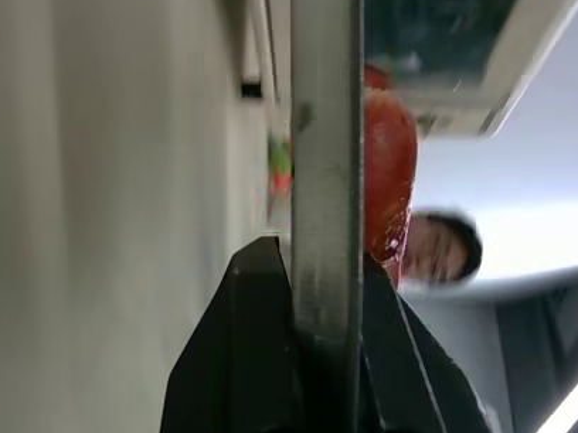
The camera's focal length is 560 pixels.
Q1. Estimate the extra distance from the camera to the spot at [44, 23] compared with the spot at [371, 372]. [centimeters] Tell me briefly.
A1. Looks like 5.9 centimeters.

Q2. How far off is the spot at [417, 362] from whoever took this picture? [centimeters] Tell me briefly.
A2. Around 6.3 centimeters.

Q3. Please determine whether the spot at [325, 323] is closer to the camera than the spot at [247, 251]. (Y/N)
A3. Y

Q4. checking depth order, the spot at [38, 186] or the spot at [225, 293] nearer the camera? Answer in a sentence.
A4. The spot at [225, 293] is in front.

